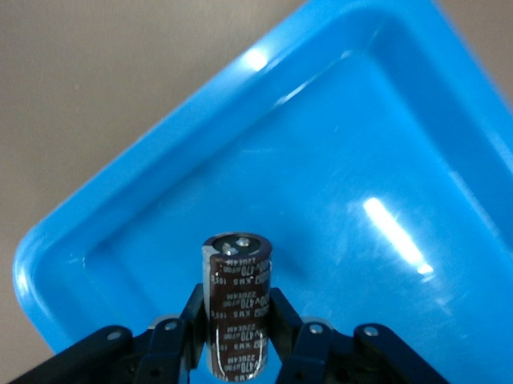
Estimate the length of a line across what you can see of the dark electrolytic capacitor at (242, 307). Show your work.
Actual span ≈ 2.7 cm
Edges: (205, 307), (268, 307)
Span in pixels = 268 - 205 = 63 px
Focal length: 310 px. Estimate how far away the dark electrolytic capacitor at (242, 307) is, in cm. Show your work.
Depth = focal length × actual span / span in pixels = 310 × 2.7 / 63 = 13.3 cm
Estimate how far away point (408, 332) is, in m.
0.18
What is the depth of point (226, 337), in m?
0.13
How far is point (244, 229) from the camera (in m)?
0.18
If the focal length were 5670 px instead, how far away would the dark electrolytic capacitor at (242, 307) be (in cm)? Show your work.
Depth = focal length × actual span / span in pixels = 5670 × 2.7 / 63 = 243.0 cm
